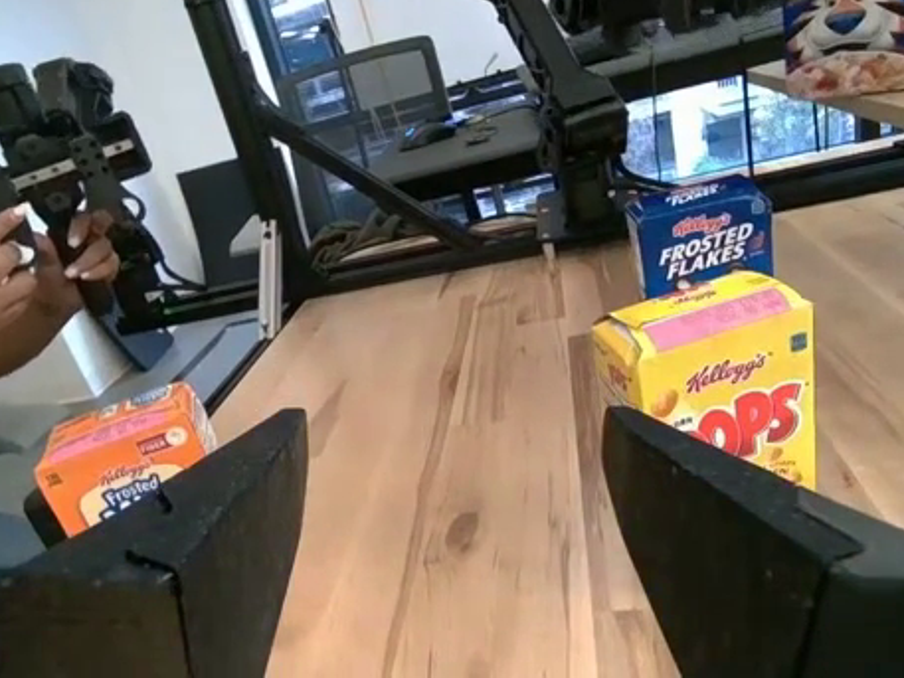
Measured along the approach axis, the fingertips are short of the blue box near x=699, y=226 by 28 cm.
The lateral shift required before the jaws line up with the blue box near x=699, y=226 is 16 cm right.
